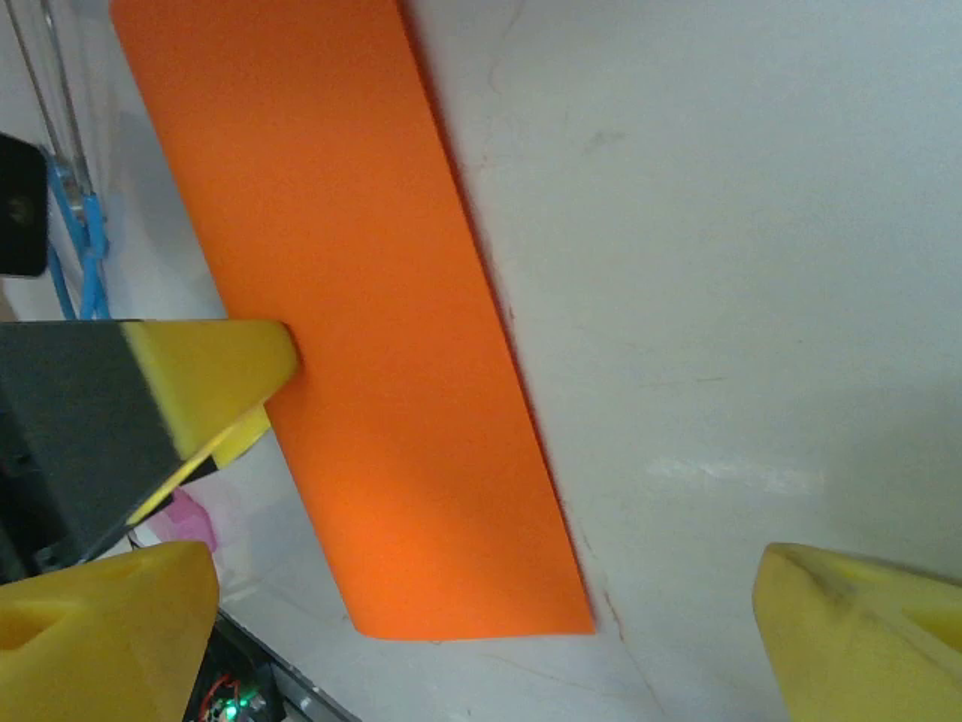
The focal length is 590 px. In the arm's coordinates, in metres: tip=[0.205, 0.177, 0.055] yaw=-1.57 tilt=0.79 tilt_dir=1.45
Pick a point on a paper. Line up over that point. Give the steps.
Paper: pixel (376, 348)
Where the gripper would land: (641, 464)
Offset right in the picture ≈ -0.073 m
Offset up in the picture ≈ 0.010 m
Picture right, in the arm's axes = (cos(yaw), sin(yaw)) = (cos(-1.57), sin(-1.57)) = (0.001, -1.000)
Picture up, in the arm's axes = (-sin(yaw), cos(yaw)) = (1.000, 0.001)
Move = offset right * picture right + offset up * picture up = -0.073 * (0.001, -1.000) + 0.010 * (1.000, 0.001) = (0.010, 0.073) m
Goal = tip + move = (0.205, 0.177) + (0.010, 0.073) = (0.215, 0.250) m
Distance to move = sqrt(0.010^2 + 0.073^2) = 0.074 m
Lined up already (within 0.02 m)? 0.074 >= 0.02, so no
